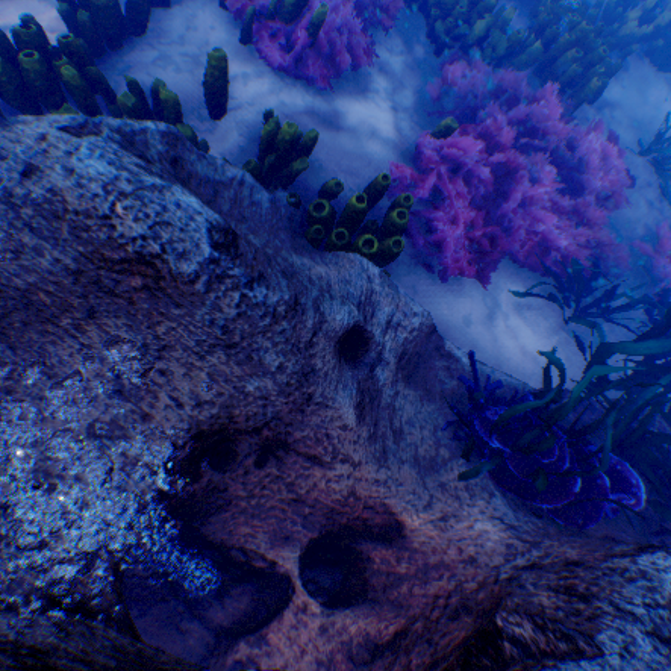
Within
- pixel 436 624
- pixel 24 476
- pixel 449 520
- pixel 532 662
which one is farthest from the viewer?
pixel 449 520

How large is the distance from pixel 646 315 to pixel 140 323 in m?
6.19

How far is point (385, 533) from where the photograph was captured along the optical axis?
327 centimetres

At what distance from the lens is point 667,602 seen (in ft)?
7.20

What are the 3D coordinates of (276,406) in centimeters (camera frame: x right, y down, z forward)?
(-34, 41, 284)

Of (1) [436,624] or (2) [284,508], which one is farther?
(2) [284,508]

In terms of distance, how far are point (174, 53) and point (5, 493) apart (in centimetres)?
424

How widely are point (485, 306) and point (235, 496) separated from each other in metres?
3.19

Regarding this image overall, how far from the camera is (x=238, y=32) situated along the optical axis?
5032mm

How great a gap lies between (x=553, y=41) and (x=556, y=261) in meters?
3.38

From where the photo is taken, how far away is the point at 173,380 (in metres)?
2.52

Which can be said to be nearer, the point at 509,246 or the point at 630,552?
the point at 630,552

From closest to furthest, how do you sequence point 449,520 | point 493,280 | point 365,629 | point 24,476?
point 24,476 < point 365,629 < point 449,520 < point 493,280

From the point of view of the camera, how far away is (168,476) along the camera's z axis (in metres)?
2.47

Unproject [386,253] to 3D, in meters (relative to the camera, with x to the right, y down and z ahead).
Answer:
(0.42, -0.66, 3.88)

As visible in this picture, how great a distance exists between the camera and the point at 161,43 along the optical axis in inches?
189

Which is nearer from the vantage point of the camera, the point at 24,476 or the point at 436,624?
the point at 24,476

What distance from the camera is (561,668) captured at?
1.93 metres

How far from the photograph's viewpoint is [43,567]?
6.33 ft

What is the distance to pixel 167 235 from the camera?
7.65 ft

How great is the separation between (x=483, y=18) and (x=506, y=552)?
628 cm

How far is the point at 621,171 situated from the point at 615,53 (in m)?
2.56

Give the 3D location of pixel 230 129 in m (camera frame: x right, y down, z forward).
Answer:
(-0.91, -1.82, 4.33)
